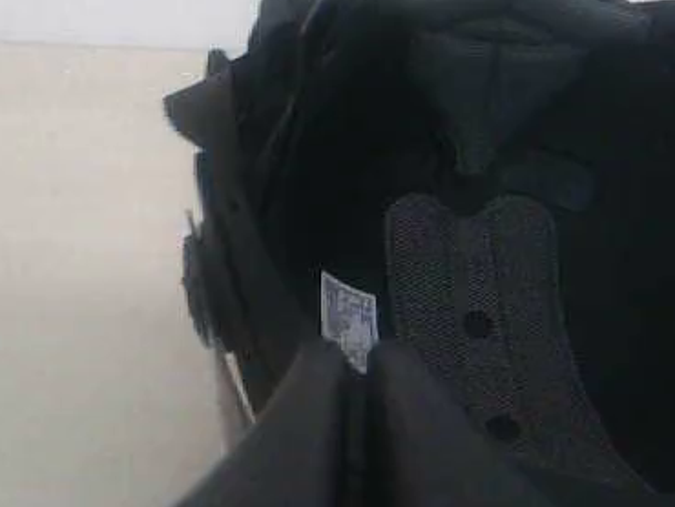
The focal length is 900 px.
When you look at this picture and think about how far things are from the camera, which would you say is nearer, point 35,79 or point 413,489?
point 413,489
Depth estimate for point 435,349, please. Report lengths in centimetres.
38
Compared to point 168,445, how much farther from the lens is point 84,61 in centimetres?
29
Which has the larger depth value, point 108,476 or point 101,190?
point 101,190
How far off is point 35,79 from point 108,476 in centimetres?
36
